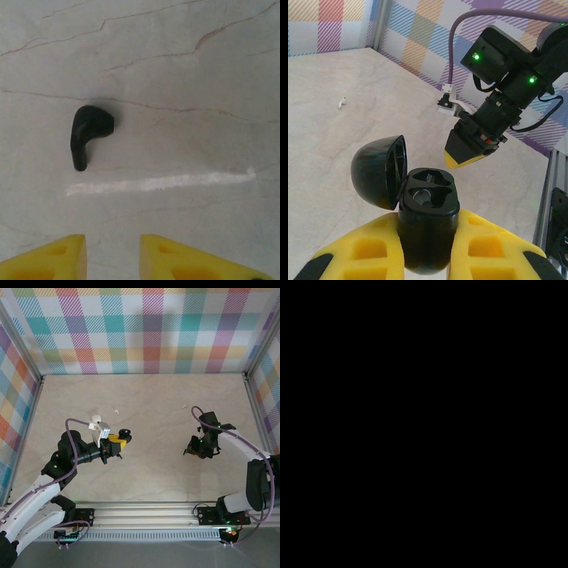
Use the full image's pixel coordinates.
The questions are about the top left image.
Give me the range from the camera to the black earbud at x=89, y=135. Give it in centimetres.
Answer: around 11.5 centimetres
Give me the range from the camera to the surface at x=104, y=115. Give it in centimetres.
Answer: around 11.5 centimetres
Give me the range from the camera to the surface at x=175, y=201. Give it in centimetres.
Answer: around 12.9 centimetres
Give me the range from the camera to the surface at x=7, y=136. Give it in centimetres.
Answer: around 13.8 centimetres
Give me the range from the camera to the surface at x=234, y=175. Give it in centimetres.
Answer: around 11.8 centimetres
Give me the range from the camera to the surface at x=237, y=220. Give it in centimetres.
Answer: around 12.5 centimetres
